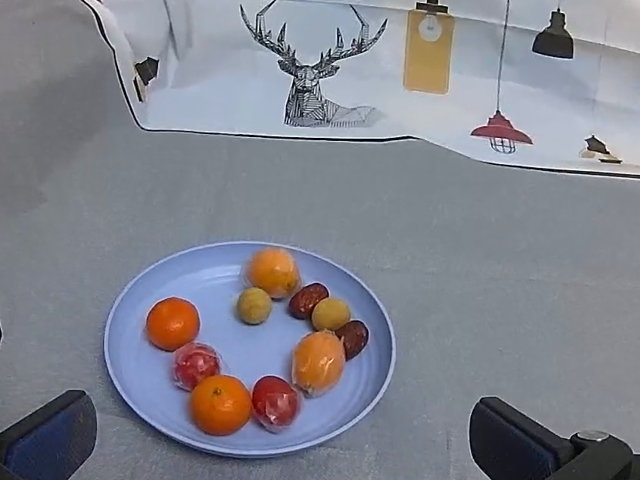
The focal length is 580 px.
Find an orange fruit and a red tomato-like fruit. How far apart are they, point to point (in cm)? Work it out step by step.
Orange fruit: pixel (218, 401), depth ≈ 33.5 cm
Red tomato-like fruit: pixel (274, 401), depth ≈ 34.0 cm
Difference in the image plane ≈ 3.3 cm
Depth difference = 34.0 - 33.5 = 0.5 cm
Total distance = sqrt(difference in the image plane^2 + depth difference^2) = sqrt(3.3^2 + 0.5^2) = 3.3 cm
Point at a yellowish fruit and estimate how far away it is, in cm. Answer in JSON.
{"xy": [329, 311], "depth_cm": 41.5}
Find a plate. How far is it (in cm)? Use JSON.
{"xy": [205, 276], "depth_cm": 45.1}
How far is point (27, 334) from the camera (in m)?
0.39
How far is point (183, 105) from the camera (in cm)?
69.2
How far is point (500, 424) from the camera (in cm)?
11.3
